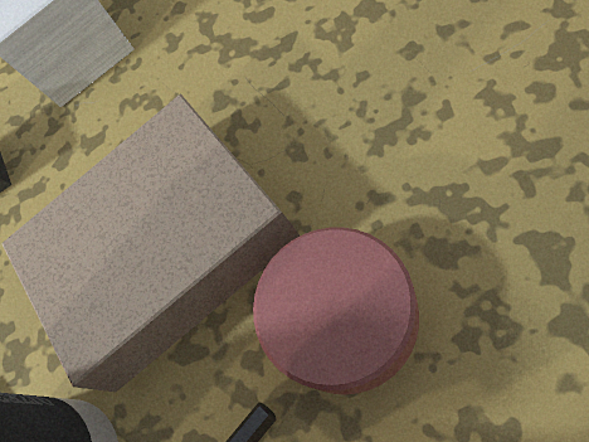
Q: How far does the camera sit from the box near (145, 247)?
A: Approximately 17.5 centimeters.
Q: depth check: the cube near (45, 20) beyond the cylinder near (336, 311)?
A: Yes.
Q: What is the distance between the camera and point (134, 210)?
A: Approximately 18.1 centimeters.
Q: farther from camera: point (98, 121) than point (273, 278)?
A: Yes.
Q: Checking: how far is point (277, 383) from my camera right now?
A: Approximately 17.3 centimeters.
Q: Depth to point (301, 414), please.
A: Approximately 16.7 centimeters.
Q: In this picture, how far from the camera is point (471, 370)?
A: Approximately 15.9 centimeters.
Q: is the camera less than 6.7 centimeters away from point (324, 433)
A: No.
